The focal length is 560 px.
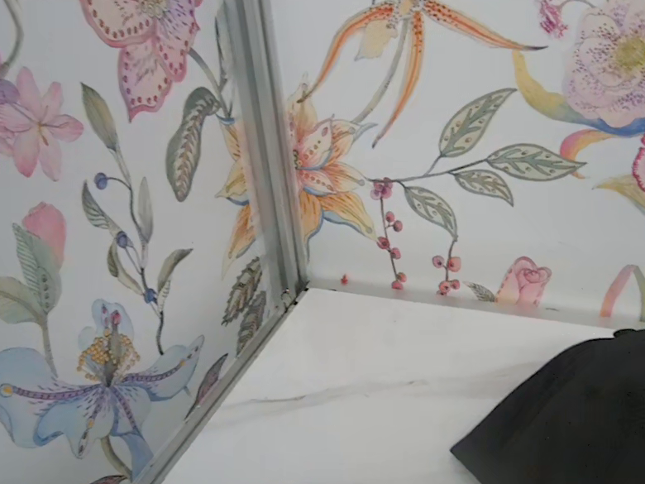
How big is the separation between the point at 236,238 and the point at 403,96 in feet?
0.73

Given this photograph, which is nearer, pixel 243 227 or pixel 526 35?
pixel 526 35

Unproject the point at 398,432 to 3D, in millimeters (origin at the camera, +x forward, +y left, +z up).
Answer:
(433, -62, -144)

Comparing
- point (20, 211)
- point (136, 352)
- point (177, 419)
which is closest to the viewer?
point (20, 211)

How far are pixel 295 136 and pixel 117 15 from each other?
0.23 m

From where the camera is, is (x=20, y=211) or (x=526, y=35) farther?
(x=526, y=35)

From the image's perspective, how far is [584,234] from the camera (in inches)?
21.51

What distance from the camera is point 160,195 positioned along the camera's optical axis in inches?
19.86

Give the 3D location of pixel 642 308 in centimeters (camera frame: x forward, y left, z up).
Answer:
(54.6, -32.8, -6.4)

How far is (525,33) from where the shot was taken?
50.4 centimetres

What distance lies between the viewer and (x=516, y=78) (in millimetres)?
520

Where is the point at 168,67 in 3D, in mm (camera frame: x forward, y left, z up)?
(502, 129, 136)

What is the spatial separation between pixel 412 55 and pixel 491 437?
1.125ft

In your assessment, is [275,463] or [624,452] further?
[275,463]

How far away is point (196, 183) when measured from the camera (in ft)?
1.79

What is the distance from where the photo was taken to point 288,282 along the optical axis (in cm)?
68.8

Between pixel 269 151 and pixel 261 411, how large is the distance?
0.27 metres

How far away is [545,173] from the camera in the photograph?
540mm

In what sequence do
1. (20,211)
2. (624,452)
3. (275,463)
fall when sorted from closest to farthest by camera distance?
(624,452), (20,211), (275,463)

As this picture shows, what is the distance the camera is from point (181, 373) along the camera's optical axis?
0.54 metres

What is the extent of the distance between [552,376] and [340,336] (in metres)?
0.23

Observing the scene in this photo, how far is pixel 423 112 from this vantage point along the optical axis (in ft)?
1.85

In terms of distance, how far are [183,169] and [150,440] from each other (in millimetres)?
236
